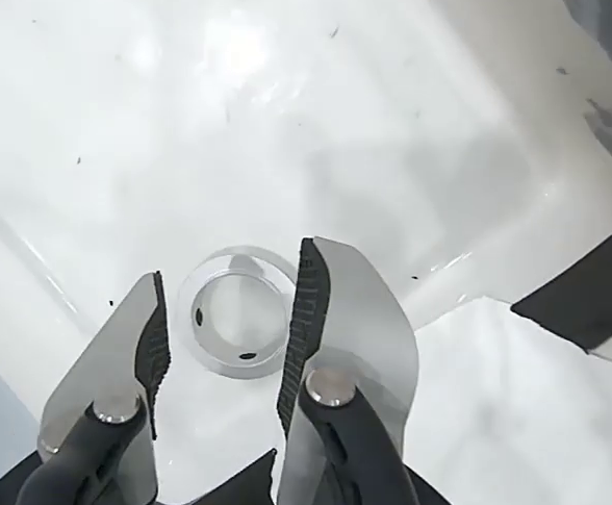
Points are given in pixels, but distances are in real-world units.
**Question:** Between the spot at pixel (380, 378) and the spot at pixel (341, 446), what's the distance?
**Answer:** 0.8 in.

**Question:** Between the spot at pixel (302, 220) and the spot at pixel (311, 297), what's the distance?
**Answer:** 3.0 in.

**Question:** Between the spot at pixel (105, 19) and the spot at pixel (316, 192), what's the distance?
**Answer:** 3.9 in.

